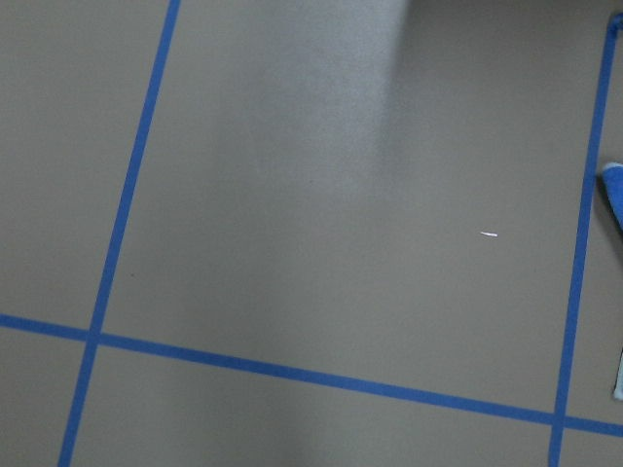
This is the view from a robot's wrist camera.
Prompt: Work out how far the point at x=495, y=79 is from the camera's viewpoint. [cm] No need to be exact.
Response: 41

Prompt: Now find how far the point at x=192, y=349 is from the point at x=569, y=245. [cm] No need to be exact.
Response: 34

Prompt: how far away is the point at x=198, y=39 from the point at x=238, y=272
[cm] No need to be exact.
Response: 22

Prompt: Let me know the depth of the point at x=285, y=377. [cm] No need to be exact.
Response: 38

